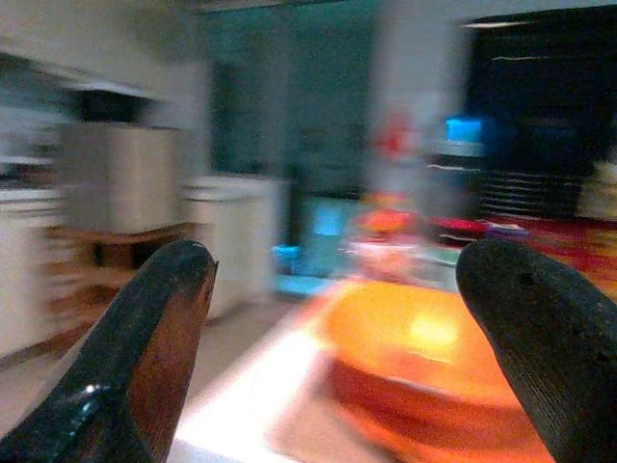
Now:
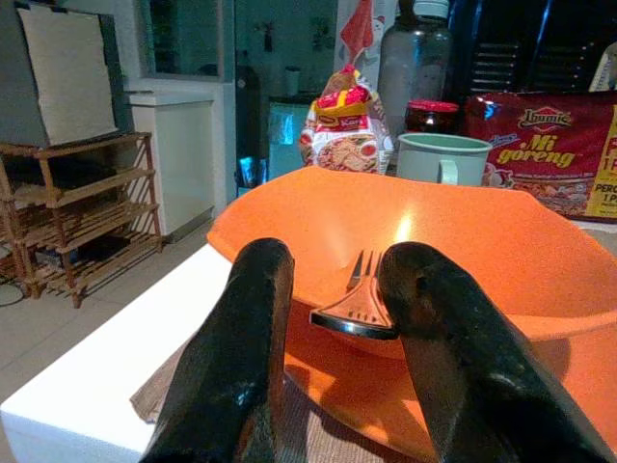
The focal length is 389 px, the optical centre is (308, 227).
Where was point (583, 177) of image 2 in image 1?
hidden
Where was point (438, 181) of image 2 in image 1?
hidden
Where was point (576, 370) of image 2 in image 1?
hidden
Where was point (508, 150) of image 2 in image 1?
hidden
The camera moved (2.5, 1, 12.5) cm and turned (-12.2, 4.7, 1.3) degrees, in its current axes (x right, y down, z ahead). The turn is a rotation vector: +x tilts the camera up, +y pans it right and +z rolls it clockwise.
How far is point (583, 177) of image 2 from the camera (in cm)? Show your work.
Match in image 1: hidden, so can't triangulate
Depth ≈ 38.7 cm
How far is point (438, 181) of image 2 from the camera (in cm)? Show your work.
Match in image 1: hidden, so can't triangulate
Depth ≈ 32.2 cm
